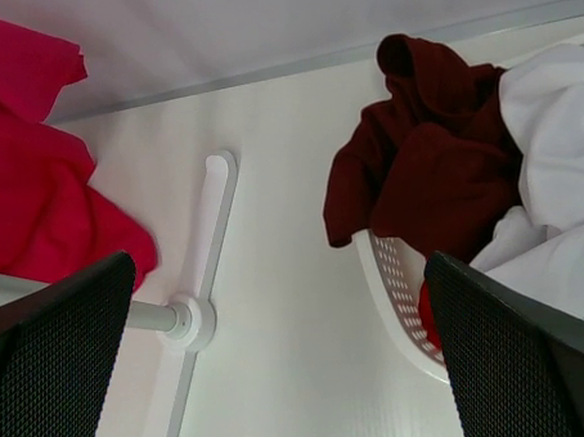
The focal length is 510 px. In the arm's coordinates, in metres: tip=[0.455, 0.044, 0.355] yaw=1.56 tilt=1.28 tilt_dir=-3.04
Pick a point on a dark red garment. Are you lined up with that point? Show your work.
Dark red garment: at (426, 172)
Where the gripper would land if lowered vertically: (403, 338)
Gap right in the image ≈ 0.032 m
Gap up in the image ≈ 0.108 m
Image right, in the arm's axes = (cos(yaw), sin(yaw)) = (cos(1.56), sin(1.56)) = (0.011, 1.000)
Image up, in the arm's axes = (-sin(yaw), cos(yaw)) = (-1.000, 0.011)
Move = gap right × image right + gap up × image up = 0.032 × (0.011, 1.000) + 0.108 × (-1.000, 0.011) = (-0.108, 0.033) m
Goal = tip + move = (0.455, 0.044) + (-0.108, 0.033) = (0.347, 0.077) m
Distance to move = √((-0.108)² + 0.033²) = 0.113 m
Lined up (within 0.02 m)? 0.113 ≥ 0.02, so no
